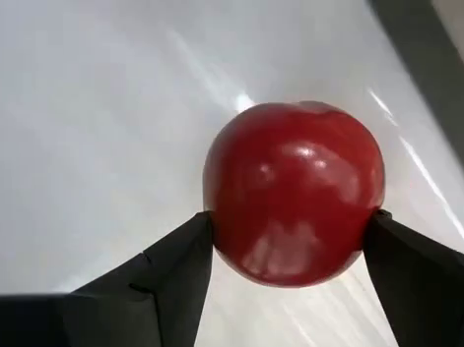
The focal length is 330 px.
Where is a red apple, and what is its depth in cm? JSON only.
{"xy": [293, 177], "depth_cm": 9.5}
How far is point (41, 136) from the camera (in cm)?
19.5
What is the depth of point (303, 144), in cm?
9.5
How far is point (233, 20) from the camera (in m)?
0.170
